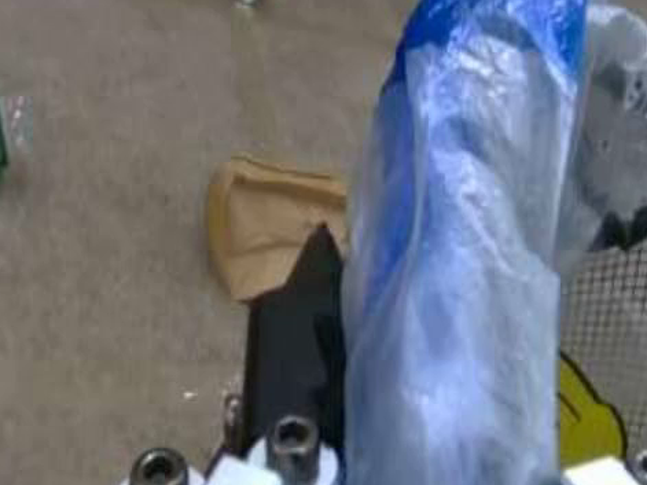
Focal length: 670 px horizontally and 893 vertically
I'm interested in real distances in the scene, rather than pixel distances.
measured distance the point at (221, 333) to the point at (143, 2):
53.9 cm
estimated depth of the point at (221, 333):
63.4 cm
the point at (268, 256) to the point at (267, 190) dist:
4.9 cm
